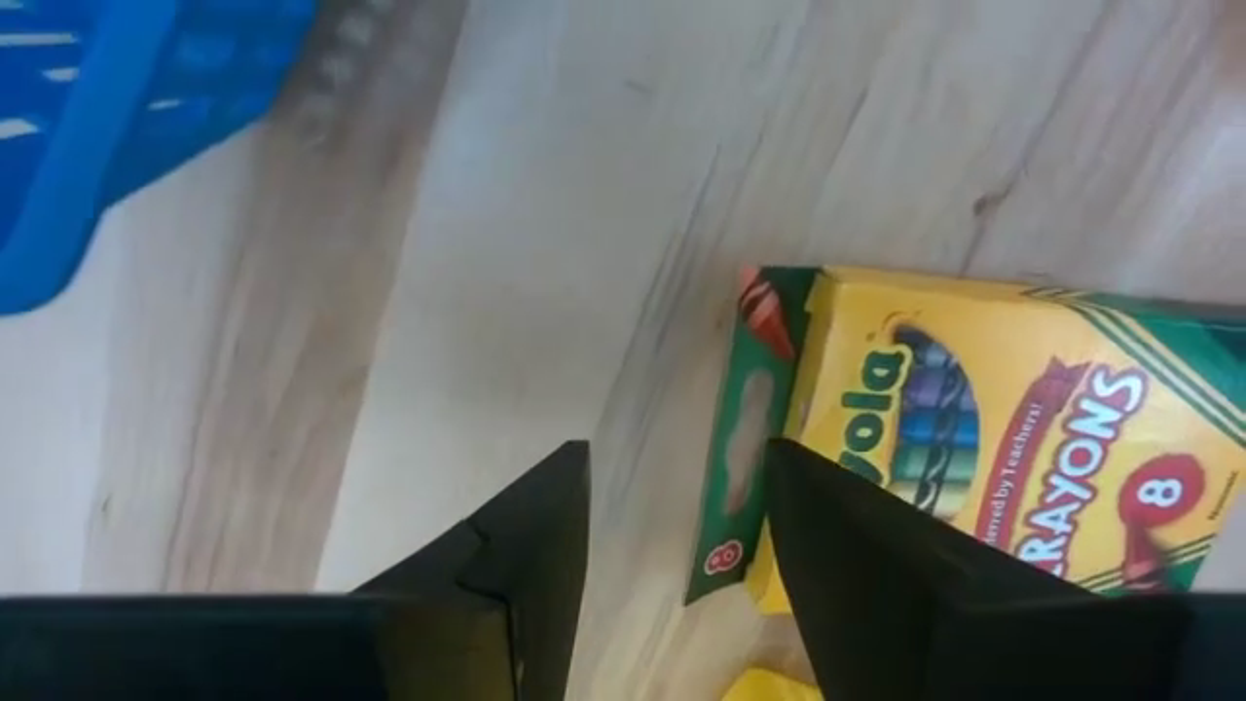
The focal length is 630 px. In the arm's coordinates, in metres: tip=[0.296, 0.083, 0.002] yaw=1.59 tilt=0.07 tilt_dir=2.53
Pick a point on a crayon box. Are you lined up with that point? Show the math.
Crayon box: at (1026, 405)
Going straight down, the gripper lands at: (673, 423)
Gap right in the picture: about 0.068 m
Gap up in the picture: about 0.006 m
Picture right, in the arm's axes = (cos(yaw), sin(yaw)) = (cos(1.59), sin(1.59)) = (-0.019, 1.000)
Picture up, in the arm's axes = (-sin(yaw), cos(yaw)) = (-1.000, -0.019)
Move = gap right * picture right + gap up * picture up = 0.068 * (-0.019, 1.000) + 0.006 * (-1.000, -0.019) = (-0.007, 0.068) m
Target = tip + move = (0.296, 0.083) + (-0.007, 0.068) = (0.289, 0.151) m
Length of the move = sqrt((-0.007)^2 + 0.068^2) = 0.068 m
Lined up (within 0.02 m)? 0.068 >= 0.02, so no
